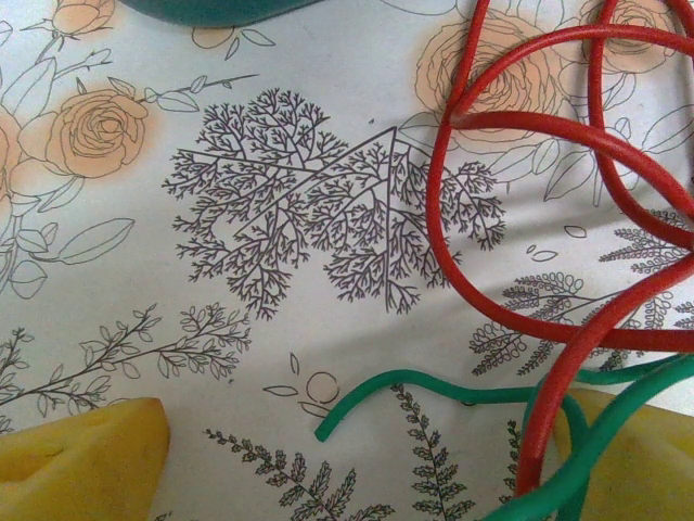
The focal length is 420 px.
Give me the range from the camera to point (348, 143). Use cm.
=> Somewhere near 11.0 cm.
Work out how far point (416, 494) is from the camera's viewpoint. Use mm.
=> 92 mm, roughly.
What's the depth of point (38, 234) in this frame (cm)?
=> It's roughly 10.7 cm from the lens.
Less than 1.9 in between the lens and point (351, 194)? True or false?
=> False
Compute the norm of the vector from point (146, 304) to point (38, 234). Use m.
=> roughly 0.035 m
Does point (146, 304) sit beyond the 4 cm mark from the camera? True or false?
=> True
